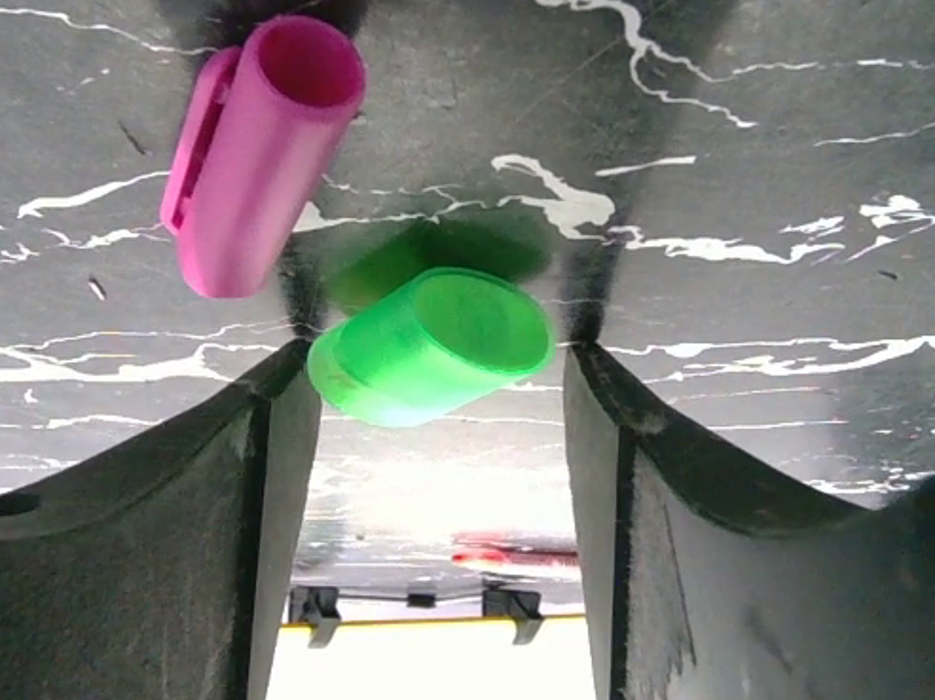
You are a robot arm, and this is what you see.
<question>Would pushing the magenta cap located at (275, 101) to the right, as seen from the camera, move it toward the green cap located at (448, 338)?</question>
<answer>Yes</answer>
<question>If this photo were rotated a quarter turn clockwise, which part would the magenta cap located at (275, 101) end up in, bottom or top?</question>
<answer>Top</answer>
<question>Would a depth camera at this viewpoint give the magenta cap located at (275, 101) a lesser depth reading than the green cap located at (448, 338)?</question>
<answer>Yes</answer>
